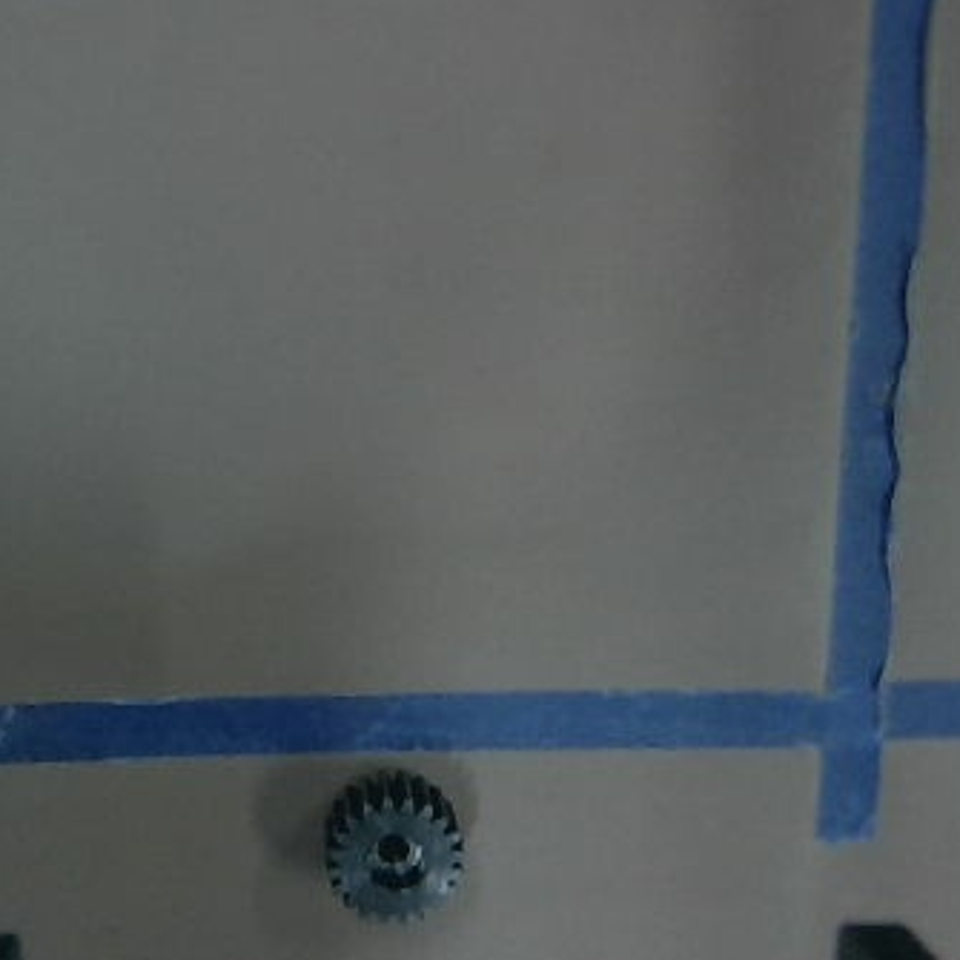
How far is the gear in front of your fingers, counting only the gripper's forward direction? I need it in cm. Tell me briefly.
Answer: 4.9 cm or so.
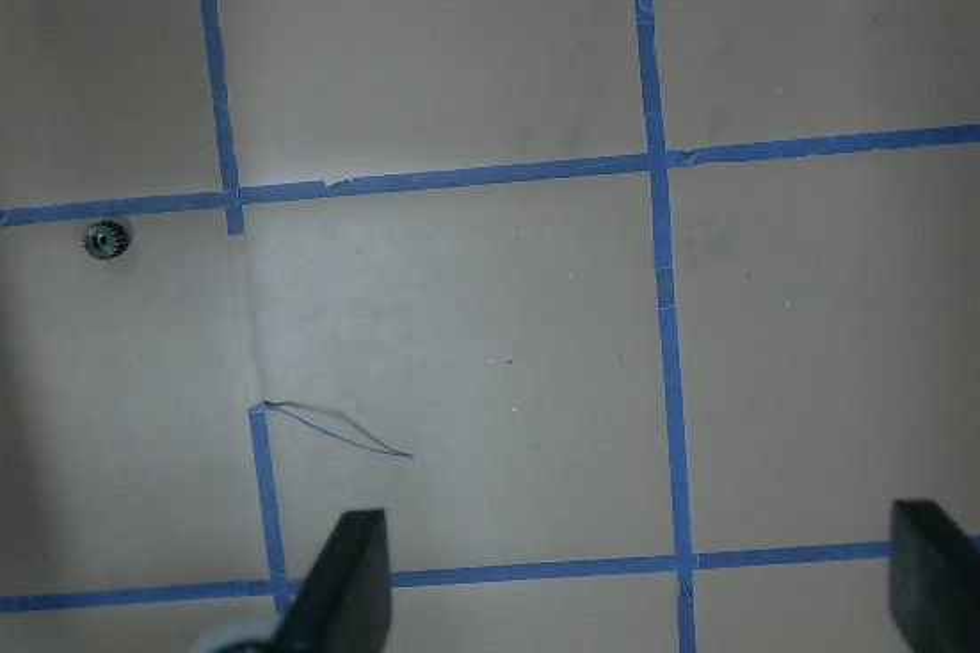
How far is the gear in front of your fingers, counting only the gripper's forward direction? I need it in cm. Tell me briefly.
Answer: 32.1 cm or so.
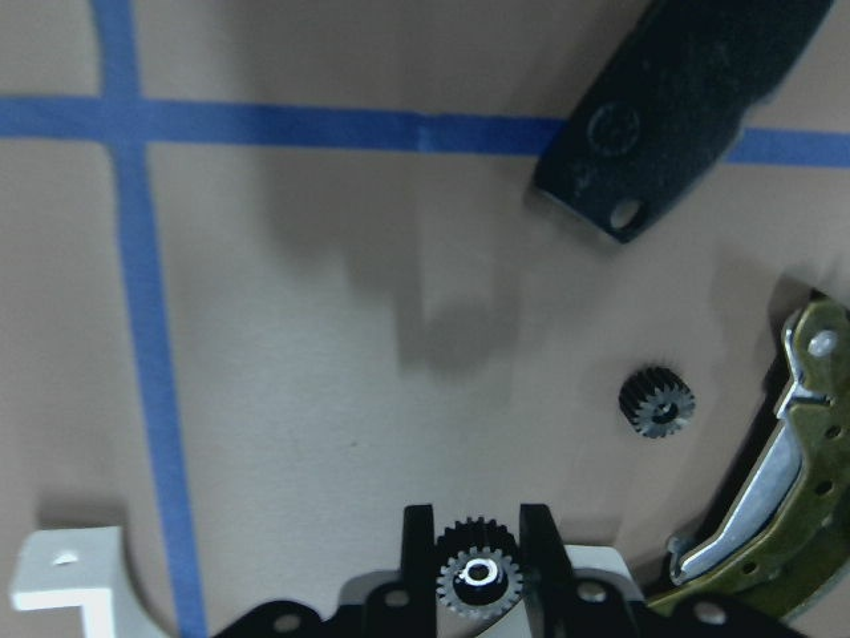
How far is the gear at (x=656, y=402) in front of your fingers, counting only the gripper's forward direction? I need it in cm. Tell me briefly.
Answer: 3.9 cm or so.
